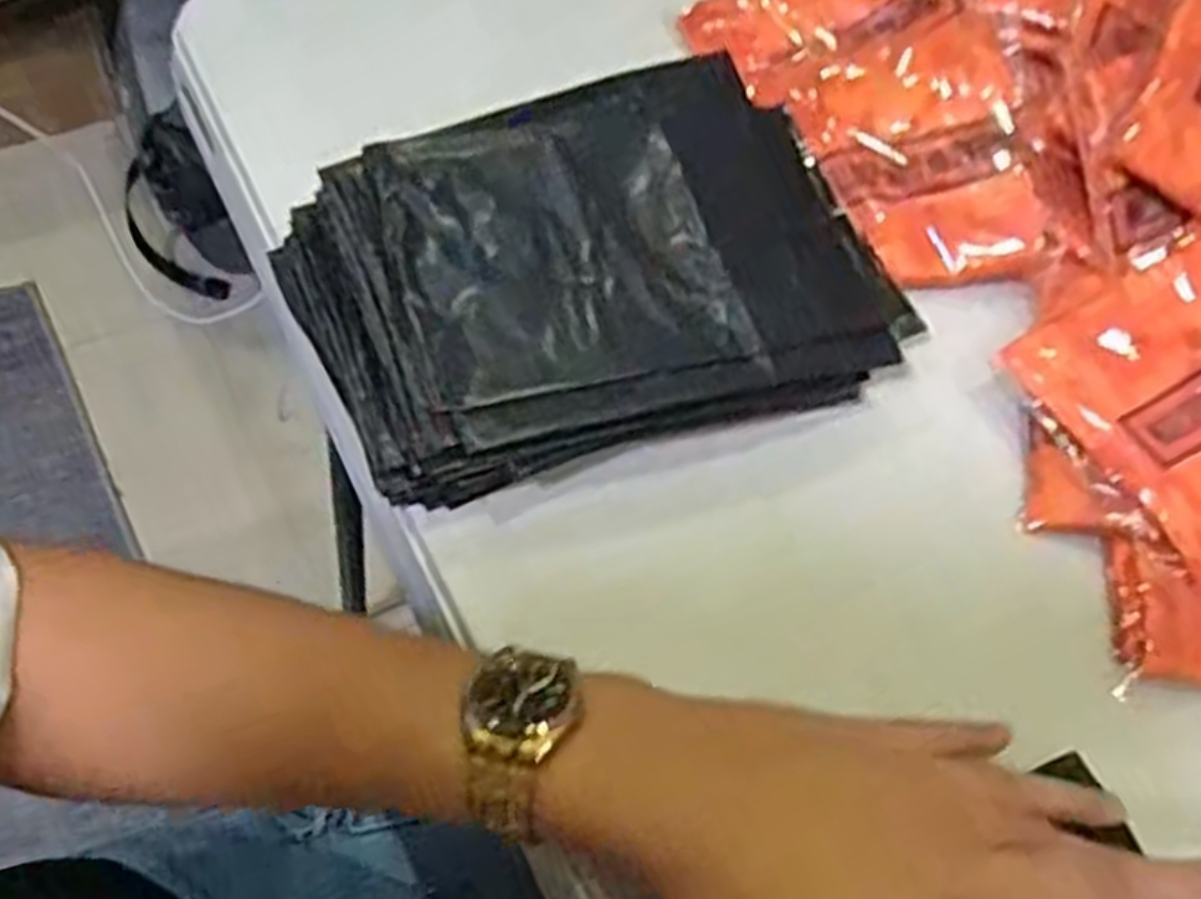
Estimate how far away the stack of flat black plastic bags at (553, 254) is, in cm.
47.9
